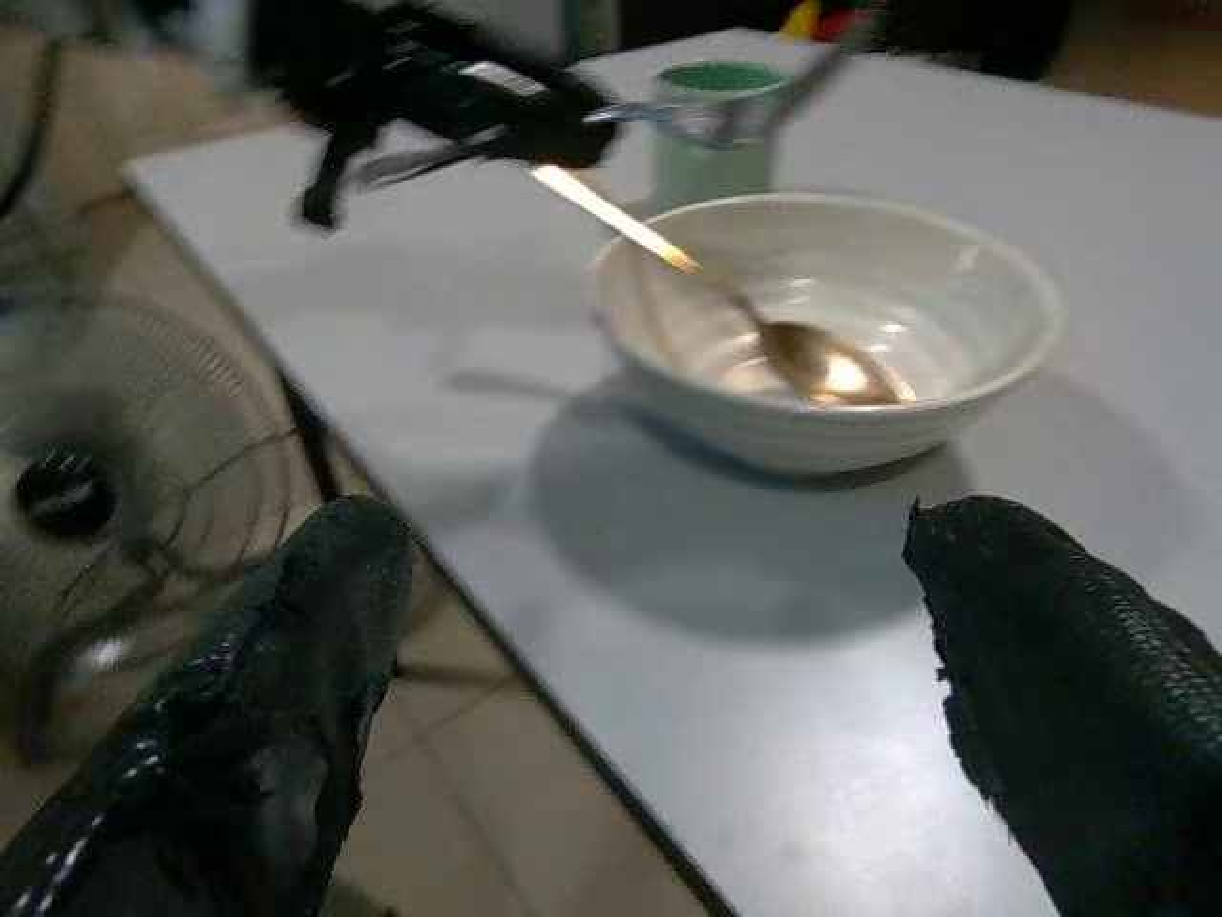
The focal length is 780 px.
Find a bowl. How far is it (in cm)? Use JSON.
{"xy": [927, 291], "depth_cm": 30.2}
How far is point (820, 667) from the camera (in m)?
0.220
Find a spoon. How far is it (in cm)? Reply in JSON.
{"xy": [829, 371], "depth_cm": 28.8}
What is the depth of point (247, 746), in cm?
6.1
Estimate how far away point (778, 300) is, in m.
0.320
